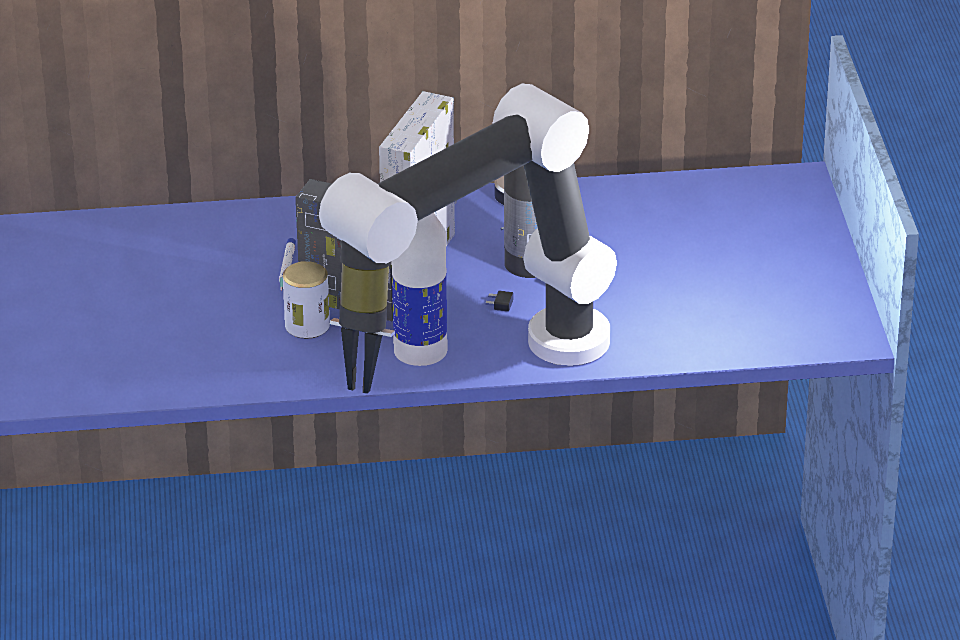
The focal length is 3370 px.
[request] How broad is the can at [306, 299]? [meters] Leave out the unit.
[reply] 0.07
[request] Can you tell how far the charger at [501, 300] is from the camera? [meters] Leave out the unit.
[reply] 5.61
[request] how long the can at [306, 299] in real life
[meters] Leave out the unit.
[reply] 0.13
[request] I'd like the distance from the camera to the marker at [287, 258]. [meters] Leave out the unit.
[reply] 5.72
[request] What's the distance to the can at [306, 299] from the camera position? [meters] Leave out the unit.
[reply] 5.51
